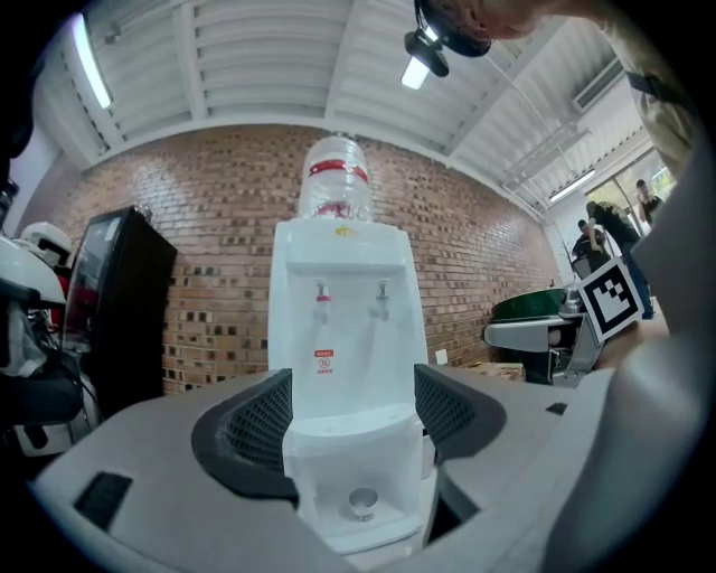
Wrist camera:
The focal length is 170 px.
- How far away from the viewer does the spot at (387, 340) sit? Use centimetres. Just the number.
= 32.3
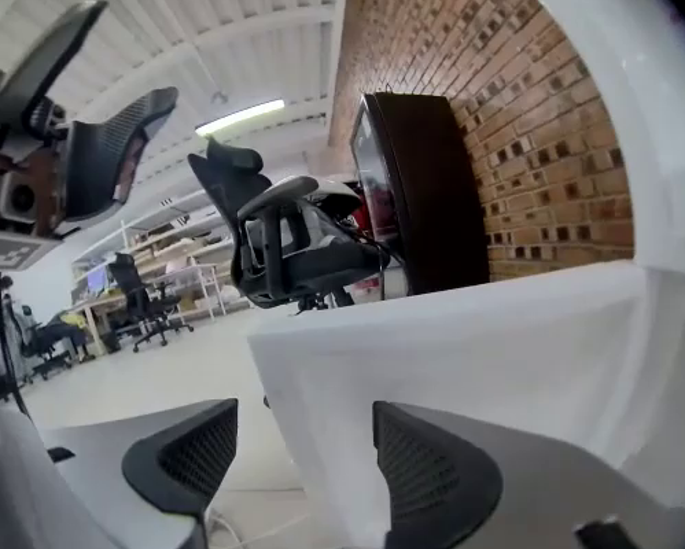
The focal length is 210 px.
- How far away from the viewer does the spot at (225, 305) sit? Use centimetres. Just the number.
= 287.2
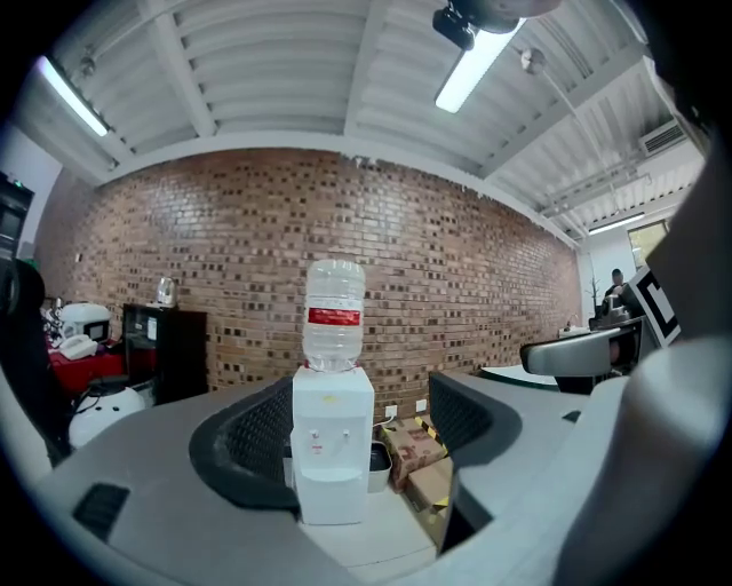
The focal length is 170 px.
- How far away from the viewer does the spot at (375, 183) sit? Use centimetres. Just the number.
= 129.6
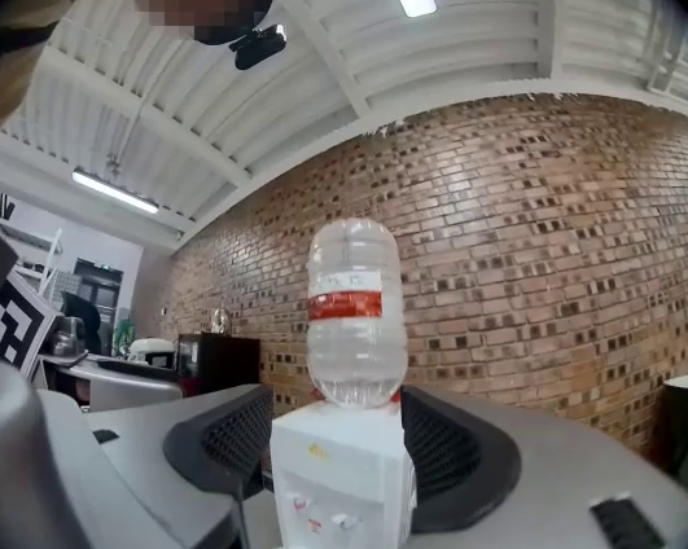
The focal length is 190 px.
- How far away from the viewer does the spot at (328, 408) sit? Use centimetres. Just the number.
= 39.2
